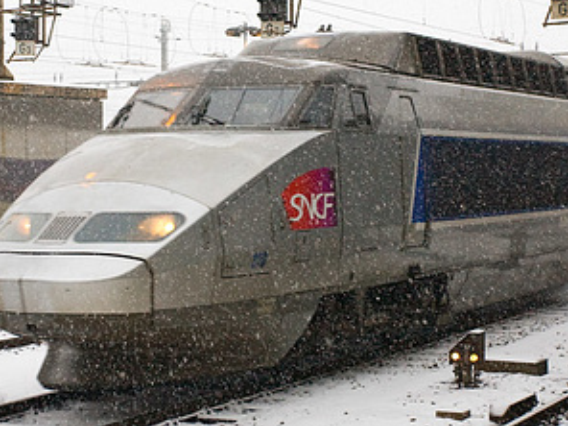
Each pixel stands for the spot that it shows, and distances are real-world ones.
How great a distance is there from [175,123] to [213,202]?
1707mm

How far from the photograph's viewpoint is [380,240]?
10058 mm

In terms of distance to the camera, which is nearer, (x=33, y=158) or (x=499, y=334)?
(x=499, y=334)

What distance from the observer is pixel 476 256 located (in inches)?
466

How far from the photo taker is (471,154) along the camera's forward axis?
11.8m

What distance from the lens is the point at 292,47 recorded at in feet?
38.2

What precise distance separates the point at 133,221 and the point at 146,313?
67cm

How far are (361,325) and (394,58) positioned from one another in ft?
8.71

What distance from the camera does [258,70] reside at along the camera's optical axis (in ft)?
32.8

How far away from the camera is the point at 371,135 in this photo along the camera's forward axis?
10064 millimetres

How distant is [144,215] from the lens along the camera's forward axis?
8064 mm

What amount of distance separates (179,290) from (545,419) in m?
2.73

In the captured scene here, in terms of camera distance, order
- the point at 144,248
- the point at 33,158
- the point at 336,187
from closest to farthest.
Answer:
the point at 144,248
the point at 336,187
the point at 33,158

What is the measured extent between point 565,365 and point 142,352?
4070 millimetres

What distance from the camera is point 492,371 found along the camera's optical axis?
10134 millimetres

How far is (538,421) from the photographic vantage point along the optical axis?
26.8 ft

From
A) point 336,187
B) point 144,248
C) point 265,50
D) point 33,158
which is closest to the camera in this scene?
point 144,248

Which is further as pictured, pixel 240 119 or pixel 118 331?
pixel 240 119

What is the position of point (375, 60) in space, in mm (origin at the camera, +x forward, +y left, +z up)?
(10999, -861, 1442)

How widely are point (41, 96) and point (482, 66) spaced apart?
7215mm

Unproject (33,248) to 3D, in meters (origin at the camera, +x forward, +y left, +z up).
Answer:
(8.18, 1.76, -0.25)

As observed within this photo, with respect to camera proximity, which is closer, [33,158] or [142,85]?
[142,85]

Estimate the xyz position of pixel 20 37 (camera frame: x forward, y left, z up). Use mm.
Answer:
(18201, 4162, 2766)
